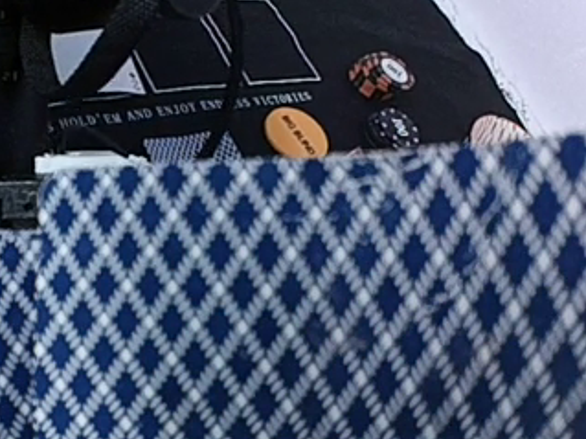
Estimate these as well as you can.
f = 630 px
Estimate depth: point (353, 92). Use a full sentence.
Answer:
The depth of point (353, 92) is 49.9 cm.
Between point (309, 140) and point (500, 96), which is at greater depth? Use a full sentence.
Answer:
Given point (309, 140) and point (500, 96), the farther one from the lens is point (500, 96).
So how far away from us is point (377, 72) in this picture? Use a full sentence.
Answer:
Along the camera's viewing axis, point (377, 72) is 49.7 cm out.
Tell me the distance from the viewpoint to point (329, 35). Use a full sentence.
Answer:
Point (329, 35) has a depth from the camera of 53.0 cm.
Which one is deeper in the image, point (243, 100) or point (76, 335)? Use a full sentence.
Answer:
From the camera's viewpoint, the farther of point (76, 335) and point (243, 100) is point (243, 100).
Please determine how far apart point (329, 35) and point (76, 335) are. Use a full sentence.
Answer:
The actual distance between point (329, 35) and point (76, 335) is close to 51.3 cm.
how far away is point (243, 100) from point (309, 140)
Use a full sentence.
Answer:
The real-world distance between point (309, 140) and point (243, 100) is approximately 5.4 cm.
